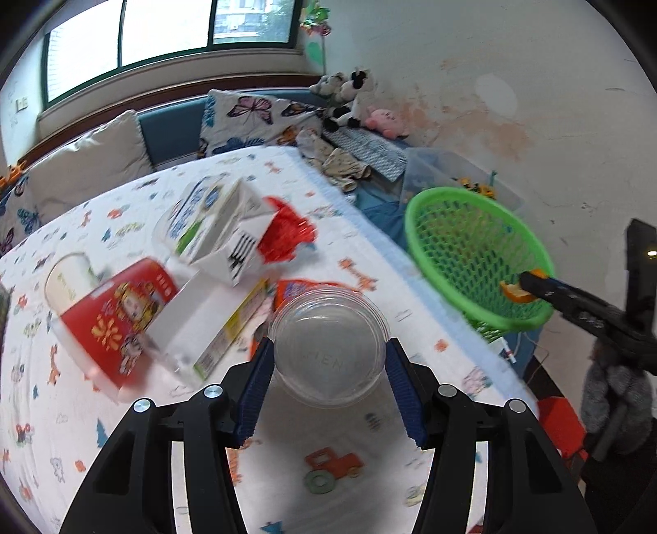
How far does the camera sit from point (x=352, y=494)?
135 mm
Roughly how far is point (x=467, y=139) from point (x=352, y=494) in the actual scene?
1146 mm
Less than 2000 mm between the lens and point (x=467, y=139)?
yes
